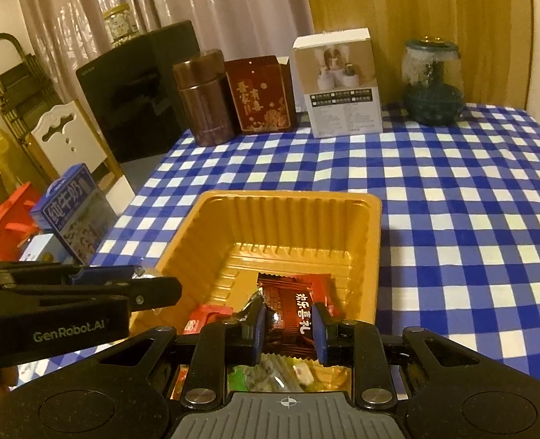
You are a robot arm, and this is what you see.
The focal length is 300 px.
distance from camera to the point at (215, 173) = 0.529 meters
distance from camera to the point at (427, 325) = 0.237 meters
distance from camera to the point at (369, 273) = 0.234 meters
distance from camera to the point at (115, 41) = 0.719 meters
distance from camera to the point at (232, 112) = 0.600 meters
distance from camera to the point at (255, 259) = 0.355 meters
